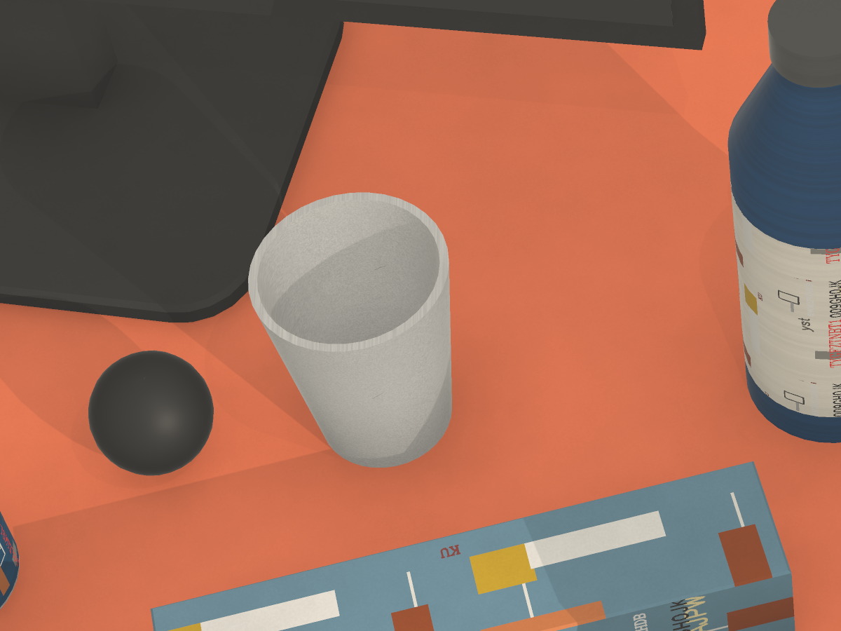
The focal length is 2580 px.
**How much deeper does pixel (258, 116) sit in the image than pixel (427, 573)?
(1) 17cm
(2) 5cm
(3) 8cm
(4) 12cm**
(1) 17cm

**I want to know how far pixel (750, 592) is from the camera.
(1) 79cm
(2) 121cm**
(1) 79cm

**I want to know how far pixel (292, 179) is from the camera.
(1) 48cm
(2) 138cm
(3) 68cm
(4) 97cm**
(4) 97cm

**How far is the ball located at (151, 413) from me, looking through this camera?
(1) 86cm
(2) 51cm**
(1) 86cm

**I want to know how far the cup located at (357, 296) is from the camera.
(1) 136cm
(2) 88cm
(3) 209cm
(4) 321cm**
(2) 88cm

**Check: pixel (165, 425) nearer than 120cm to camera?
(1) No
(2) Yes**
(2) Yes

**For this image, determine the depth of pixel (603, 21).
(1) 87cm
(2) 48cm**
(1) 87cm

